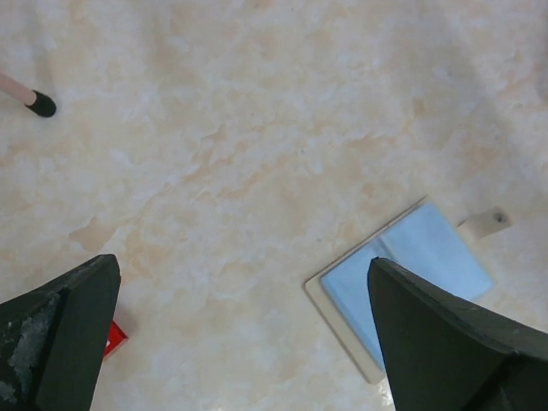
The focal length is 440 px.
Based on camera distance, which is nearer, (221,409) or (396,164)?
(221,409)

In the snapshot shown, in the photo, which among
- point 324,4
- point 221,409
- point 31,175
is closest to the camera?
point 221,409

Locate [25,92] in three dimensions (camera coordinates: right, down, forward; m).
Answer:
(-0.215, -0.098, 0.360)

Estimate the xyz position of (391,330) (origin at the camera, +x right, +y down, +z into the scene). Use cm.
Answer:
(3.3, 3.6, 12.7)

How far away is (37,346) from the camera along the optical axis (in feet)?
0.287

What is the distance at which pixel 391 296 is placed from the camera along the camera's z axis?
128 millimetres

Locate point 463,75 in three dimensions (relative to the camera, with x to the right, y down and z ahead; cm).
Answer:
(20.5, -14.2, 49.1)

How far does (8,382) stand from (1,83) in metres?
0.336

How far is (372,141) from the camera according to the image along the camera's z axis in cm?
44.8

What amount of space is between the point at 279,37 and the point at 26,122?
0.877 ft

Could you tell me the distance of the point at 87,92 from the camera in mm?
410

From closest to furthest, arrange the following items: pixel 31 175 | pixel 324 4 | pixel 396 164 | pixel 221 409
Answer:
pixel 221 409, pixel 31 175, pixel 396 164, pixel 324 4

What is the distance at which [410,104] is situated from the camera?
0.468 m

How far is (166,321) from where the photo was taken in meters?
0.364

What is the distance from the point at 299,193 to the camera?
41.8 centimetres

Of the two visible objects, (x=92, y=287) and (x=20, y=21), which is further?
(x=20, y=21)

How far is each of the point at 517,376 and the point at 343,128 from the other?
39.1 cm

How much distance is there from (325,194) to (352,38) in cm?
18.3

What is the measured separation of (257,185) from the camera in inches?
16.27

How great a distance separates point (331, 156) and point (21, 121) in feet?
0.977

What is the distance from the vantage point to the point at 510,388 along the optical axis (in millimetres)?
73

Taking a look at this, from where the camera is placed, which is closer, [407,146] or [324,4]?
[407,146]

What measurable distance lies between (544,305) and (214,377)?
318 mm
